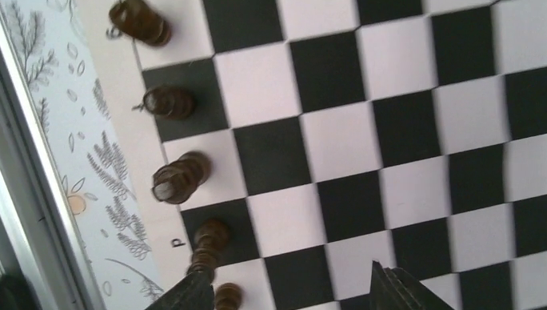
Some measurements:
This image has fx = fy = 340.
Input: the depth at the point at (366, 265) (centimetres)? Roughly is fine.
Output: approximately 20 centimetres
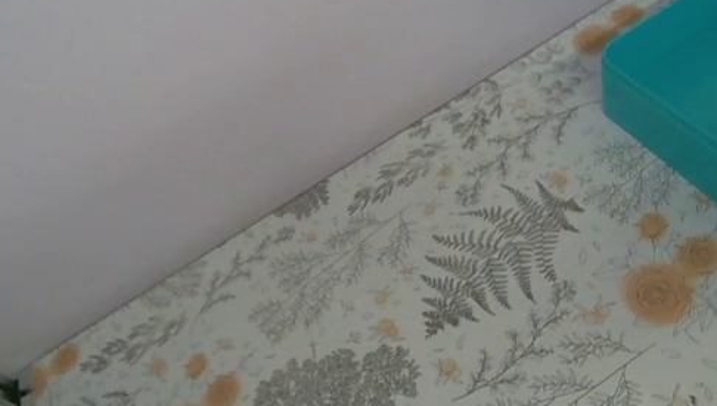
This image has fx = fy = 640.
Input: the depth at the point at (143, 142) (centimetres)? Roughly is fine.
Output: approximately 51 centimetres
